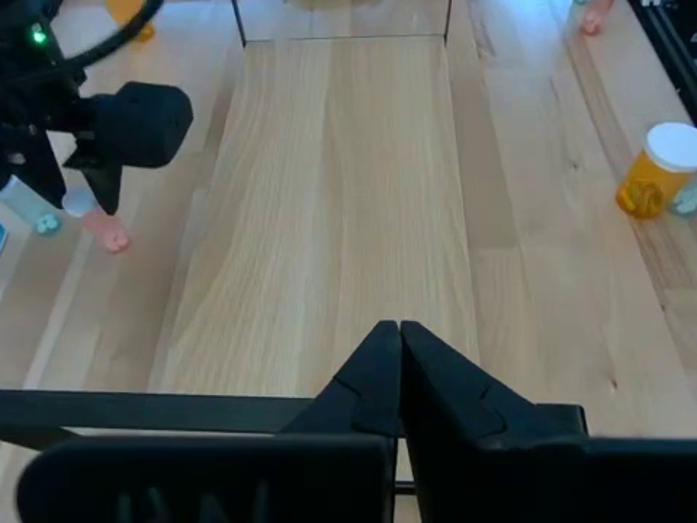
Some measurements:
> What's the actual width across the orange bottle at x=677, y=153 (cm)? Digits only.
4.1
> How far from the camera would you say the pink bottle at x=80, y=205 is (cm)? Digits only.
35.3
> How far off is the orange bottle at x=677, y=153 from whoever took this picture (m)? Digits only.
0.339
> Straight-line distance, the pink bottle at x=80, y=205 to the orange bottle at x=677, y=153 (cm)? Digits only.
44.4
